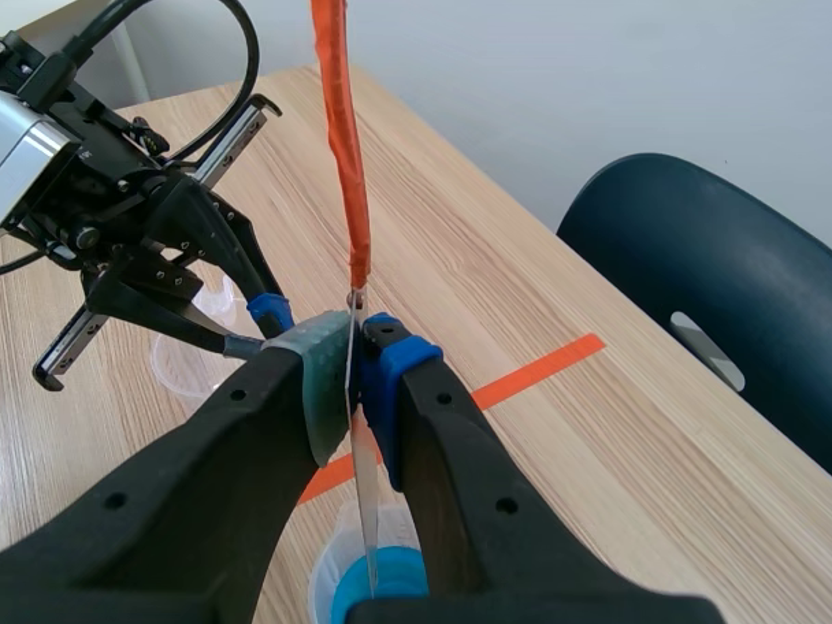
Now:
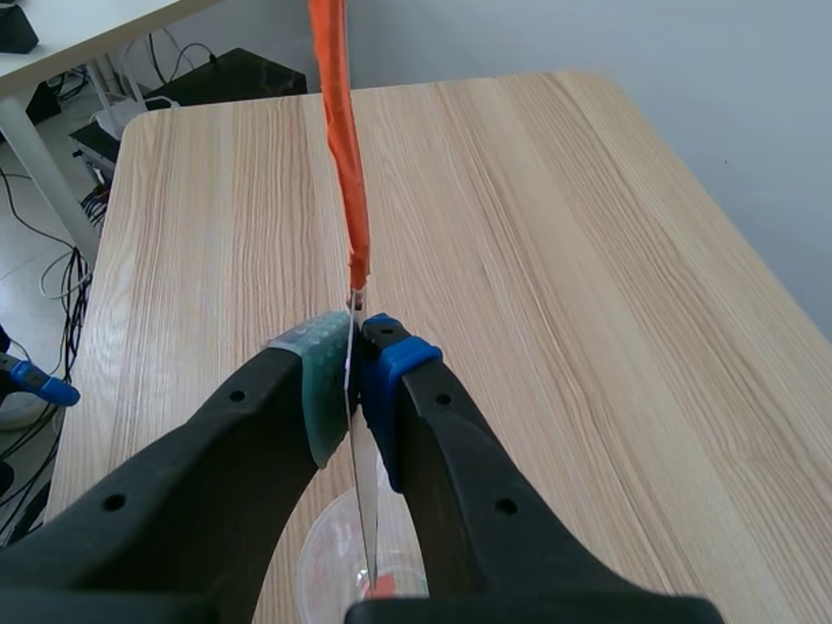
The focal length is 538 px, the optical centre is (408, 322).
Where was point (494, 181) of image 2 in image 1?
[273, 146]
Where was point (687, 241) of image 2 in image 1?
[417, 156]
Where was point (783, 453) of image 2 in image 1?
[487, 260]
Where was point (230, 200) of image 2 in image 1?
hidden
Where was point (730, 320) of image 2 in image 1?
[449, 196]
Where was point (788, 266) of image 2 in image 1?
[534, 181]
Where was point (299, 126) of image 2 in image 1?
hidden
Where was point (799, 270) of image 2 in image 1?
[541, 182]
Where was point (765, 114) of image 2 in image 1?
[478, 71]
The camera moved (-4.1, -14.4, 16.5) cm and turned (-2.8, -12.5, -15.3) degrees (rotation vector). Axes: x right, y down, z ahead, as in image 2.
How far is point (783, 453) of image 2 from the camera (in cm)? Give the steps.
Match in image 1: (487, 260)
Lens distortion: small
Without the rotation = (487, 260) rotated by (2.8, 12.5, 15.3) degrees = (631, 270)
Parallax in y = 270 - 453 = -183 px
Pixels from centre = 270 - 322 = -52 px
Depth = (focal length * move down - pixels from centre * move ahead) / parallax = (538 * (-14.4) - (-52) * 16.5) / (-183) = (-7747.2 - (-858)) / (-183) = -6889.2 / (-183) = 37.6 cm
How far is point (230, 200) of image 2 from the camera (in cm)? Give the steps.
Match in image 1: hidden, so can't triangulate
Estimated depth ≈ 53.7 cm
